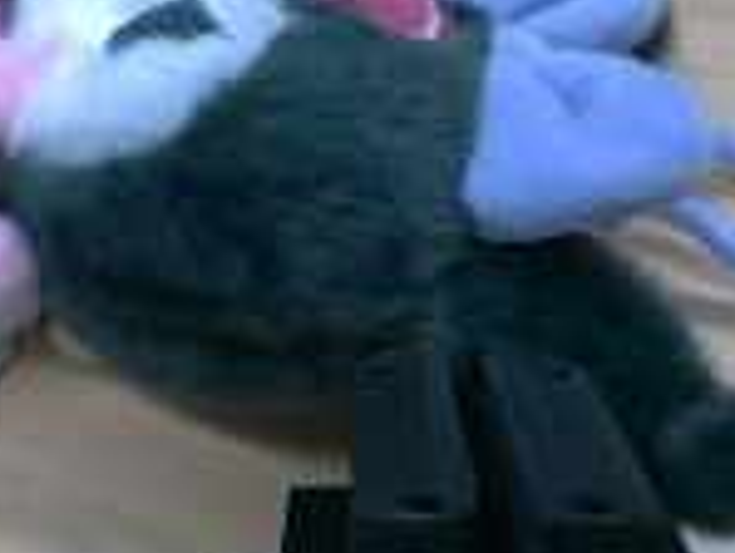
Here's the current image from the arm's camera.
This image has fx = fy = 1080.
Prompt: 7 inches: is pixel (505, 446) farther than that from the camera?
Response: No.

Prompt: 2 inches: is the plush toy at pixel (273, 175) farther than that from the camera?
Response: Yes.

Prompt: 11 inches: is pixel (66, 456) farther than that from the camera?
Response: No.

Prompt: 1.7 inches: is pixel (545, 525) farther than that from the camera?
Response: Yes.

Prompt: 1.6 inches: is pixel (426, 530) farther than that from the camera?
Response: Yes.

